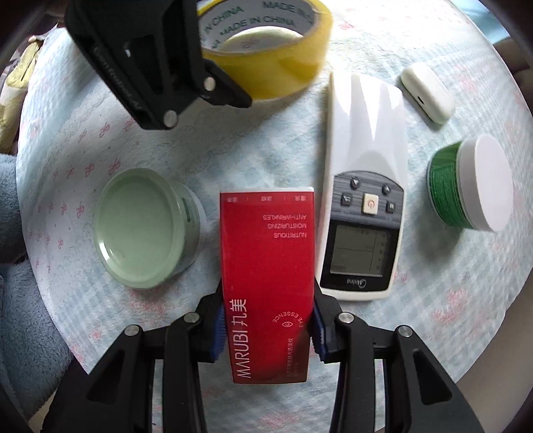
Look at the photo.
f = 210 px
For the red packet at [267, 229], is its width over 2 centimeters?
yep
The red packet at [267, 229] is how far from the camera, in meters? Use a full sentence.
Along the camera's viewing axis, the red packet at [267, 229] is 0.085 meters out.
